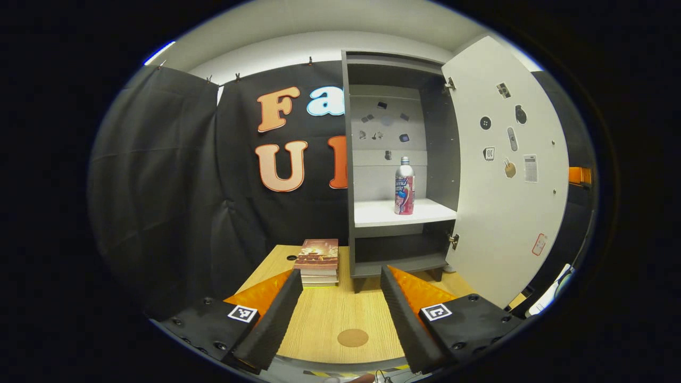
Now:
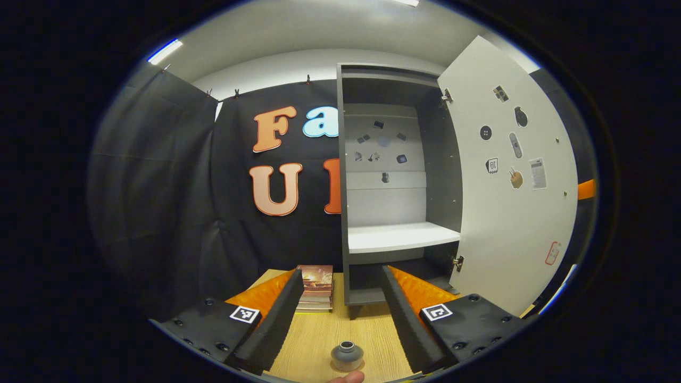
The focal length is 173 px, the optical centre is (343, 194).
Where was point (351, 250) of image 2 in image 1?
[356, 224]
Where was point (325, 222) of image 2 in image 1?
[330, 197]
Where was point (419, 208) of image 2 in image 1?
[420, 185]
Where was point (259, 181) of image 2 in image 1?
[266, 159]
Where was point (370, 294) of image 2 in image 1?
[373, 267]
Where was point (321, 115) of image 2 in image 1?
[325, 94]
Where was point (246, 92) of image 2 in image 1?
[247, 75]
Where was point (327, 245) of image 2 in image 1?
[333, 218]
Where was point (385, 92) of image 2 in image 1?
[390, 75]
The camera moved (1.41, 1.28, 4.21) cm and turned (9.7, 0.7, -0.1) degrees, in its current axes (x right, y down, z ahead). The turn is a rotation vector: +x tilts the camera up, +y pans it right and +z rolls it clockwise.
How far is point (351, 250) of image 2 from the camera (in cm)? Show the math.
Same point in image 1: (356, 224)
Lens distortion: too large to triangulate
Depth ≈ 42.4 cm
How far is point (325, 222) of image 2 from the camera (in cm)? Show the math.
Same point in image 1: (330, 197)
Lens distortion: small
Corrected for the turn = (330, 197) rotated by (-9.7, -0.7, 0.1) degrees = (328, 227)
Shift in y = 227 - 222 = 5 px, too small to triangulate
Depth ≈ 92.5 cm
